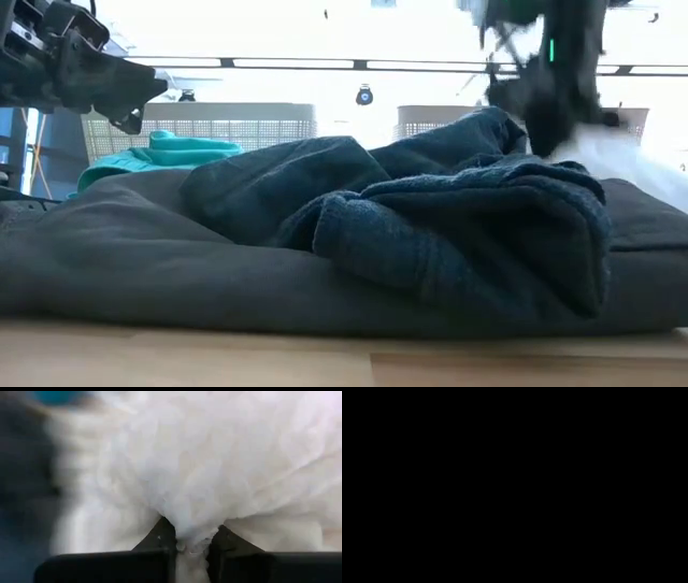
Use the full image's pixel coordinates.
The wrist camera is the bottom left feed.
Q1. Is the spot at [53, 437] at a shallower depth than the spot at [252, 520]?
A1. no

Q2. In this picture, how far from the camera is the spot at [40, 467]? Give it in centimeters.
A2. From the viewpoint of this photo, the spot at [40, 467] is 16.6 cm away.

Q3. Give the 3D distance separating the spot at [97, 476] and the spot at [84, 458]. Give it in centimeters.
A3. Measured point to point, the spot at [97, 476] and the spot at [84, 458] are 2.8 cm apart.

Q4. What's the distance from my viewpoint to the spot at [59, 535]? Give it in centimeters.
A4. The camera's distance to the spot at [59, 535] comes out to 15.0 cm.

